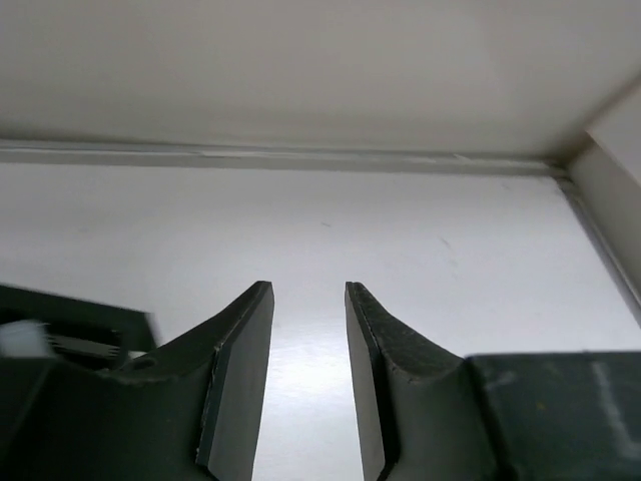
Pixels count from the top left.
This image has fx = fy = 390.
the spot at pixel [470, 330] depth estimate: 0.47 m
the spot at pixel [619, 257] ↔ the spot at pixel [419, 148] distance: 0.36 m
the spot at pixel [492, 75] range from camera: 0.50 m
distance from camera to the spot at pixel [388, 106]: 0.52 m
further back: the spot at pixel [446, 59] or the spot at pixel [332, 178]: the spot at pixel [332, 178]
the spot at pixel [332, 178] to the spot at pixel [470, 330] straight line: 0.26 m
the spot at pixel [419, 148] depth value: 0.61 m
